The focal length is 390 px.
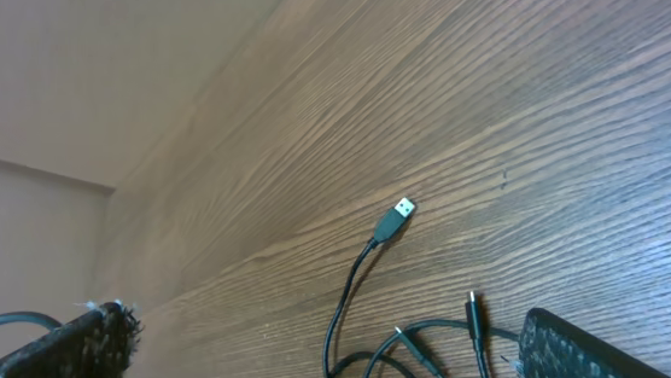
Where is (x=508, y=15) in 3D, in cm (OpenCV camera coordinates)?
(13.2, -13.2, 29.5)

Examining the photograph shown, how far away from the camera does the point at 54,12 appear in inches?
22.27

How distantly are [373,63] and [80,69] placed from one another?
553mm

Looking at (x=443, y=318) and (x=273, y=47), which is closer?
(x=443, y=318)

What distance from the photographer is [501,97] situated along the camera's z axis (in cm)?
28.3

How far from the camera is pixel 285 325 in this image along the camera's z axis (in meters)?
0.394

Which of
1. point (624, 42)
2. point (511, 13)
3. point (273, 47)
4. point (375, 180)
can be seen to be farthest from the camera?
point (273, 47)

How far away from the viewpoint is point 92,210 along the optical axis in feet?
3.329

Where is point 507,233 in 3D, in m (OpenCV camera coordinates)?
(0.112, 0.029, 0.257)

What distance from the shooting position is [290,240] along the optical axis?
16.55 inches

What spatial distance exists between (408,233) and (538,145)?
0.374ft

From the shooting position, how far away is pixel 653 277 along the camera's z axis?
19.8cm

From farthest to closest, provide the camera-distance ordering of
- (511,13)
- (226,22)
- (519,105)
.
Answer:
1. (226,22)
2. (511,13)
3. (519,105)

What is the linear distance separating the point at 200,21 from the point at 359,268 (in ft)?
1.587

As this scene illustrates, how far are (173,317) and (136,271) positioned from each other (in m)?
0.215

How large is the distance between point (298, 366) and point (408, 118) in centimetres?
24.8

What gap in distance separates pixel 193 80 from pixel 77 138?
1.046 ft

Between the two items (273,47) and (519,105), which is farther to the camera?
(273,47)

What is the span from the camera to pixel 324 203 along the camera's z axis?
15.58 inches

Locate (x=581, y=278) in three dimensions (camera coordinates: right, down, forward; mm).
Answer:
(138, 50, 221)

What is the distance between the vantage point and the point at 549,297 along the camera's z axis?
230mm

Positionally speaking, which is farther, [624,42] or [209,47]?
[209,47]

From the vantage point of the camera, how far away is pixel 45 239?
0.921 m
